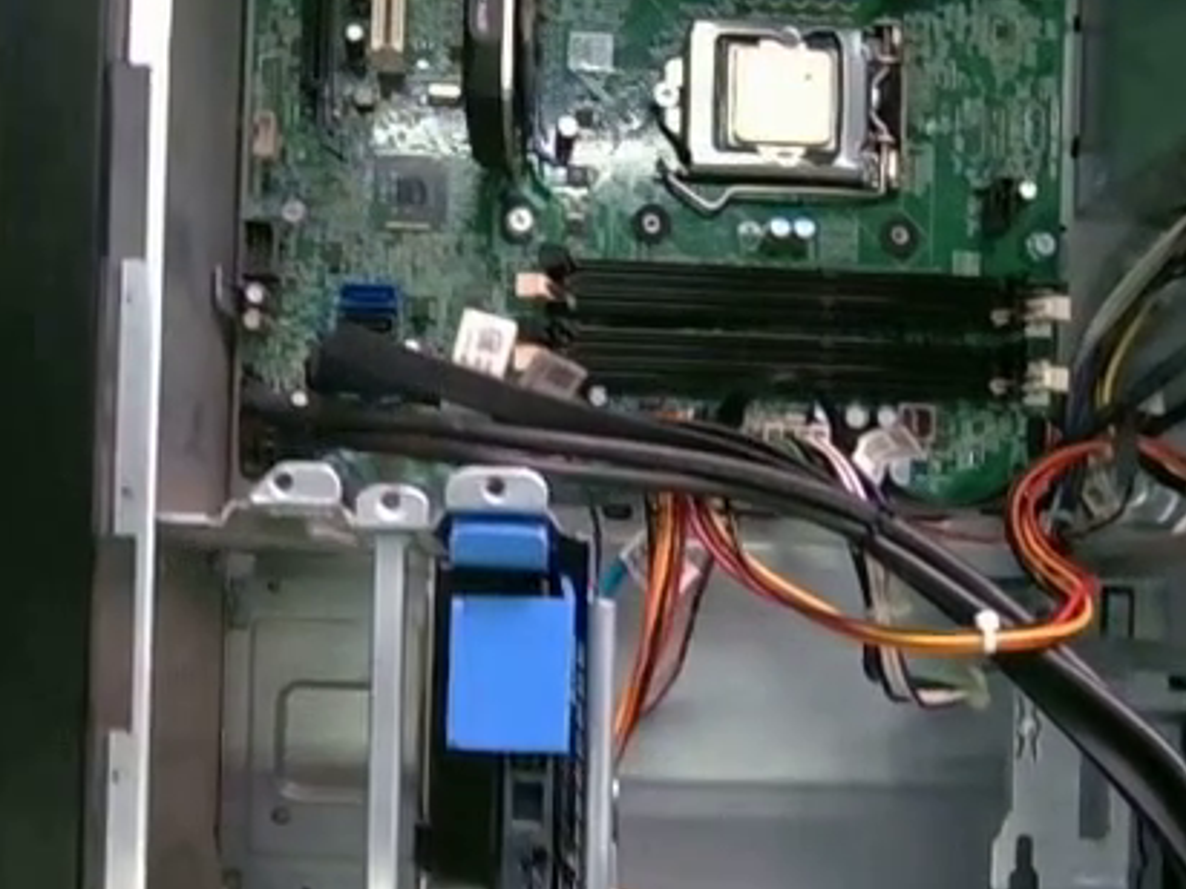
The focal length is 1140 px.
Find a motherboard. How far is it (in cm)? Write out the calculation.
Location: (744, 145)
Edge pixels: (246, 179), (1063, 201)
Apparent span = sqrt((1063 - 246)^2 + (201 - 179)^2) = 817 px
True span: about 24.6 cm
Depth = focal length * true span / apparent span = 1140 * 24.6 / 817 = 34.3 cm
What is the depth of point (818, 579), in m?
0.357
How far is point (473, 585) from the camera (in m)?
0.197
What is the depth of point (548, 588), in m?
0.202
